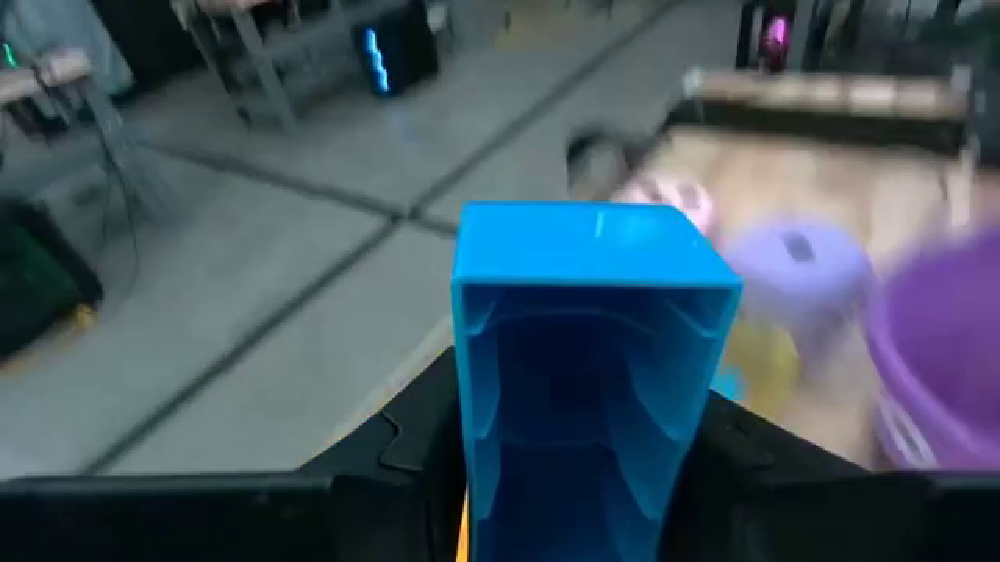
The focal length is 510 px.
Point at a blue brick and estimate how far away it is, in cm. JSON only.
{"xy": [592, 359], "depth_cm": 9.9}
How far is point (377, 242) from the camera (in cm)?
216.3
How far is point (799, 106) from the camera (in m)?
0.645
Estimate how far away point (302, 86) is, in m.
3.379
